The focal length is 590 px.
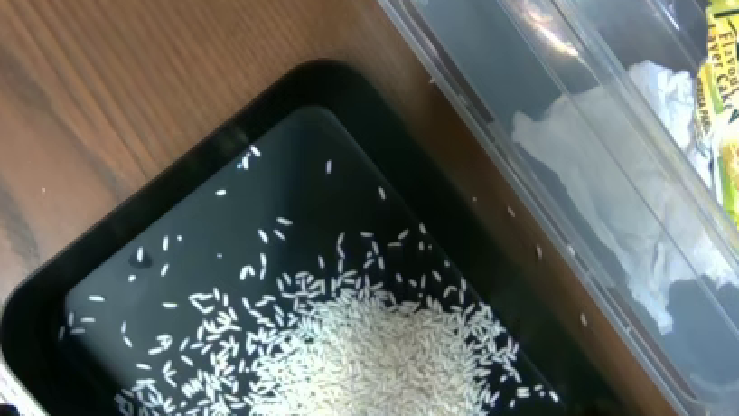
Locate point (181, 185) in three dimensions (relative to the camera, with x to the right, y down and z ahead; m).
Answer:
(-0.086, -0.010, 0.260)

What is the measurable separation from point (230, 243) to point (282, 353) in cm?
5.8

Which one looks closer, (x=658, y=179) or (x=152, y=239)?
(x=658, y=179)

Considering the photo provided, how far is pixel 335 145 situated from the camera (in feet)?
0.941

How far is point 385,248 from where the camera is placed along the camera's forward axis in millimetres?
290

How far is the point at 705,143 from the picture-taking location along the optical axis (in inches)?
11.88

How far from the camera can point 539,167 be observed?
30.4 cm

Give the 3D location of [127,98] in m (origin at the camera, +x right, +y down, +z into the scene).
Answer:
(-0.114, -0.052, 0.266)

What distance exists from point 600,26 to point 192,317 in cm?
26.5

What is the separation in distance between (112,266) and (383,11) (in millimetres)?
182

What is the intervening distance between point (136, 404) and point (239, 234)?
0.091m

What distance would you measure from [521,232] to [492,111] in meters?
0.063

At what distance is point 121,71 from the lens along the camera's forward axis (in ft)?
0.874

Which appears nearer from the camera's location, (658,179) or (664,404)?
(658,179)

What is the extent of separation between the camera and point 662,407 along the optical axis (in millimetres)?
328

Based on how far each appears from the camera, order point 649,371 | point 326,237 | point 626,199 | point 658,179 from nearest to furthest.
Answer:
1. point 658,179
2. point 626,199
3. point 326,237
4. point 649,371

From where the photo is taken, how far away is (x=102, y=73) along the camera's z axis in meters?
0.264

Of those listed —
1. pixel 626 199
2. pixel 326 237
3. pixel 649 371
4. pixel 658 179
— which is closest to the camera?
pixel 658 179

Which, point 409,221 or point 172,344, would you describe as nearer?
point 172,344

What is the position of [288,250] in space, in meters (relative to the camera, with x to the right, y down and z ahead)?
(-0.039, 0.020, 0.278)

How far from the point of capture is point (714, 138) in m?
0.299

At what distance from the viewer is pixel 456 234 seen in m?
0.295

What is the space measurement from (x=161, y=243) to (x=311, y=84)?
102mm
